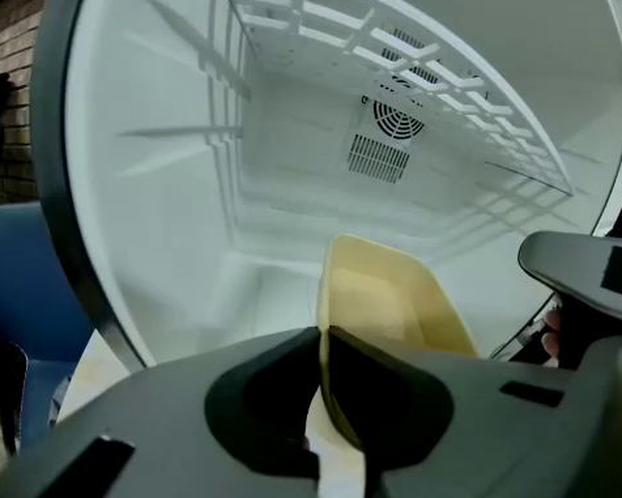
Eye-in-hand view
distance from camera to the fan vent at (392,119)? About 20.7 cm.
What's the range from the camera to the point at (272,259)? About 30.7 cm.
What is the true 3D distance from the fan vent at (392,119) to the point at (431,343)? About 25.5 cm.
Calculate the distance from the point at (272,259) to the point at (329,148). About 18.4 cm.
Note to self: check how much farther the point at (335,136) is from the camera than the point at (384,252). About 4.8 cm.
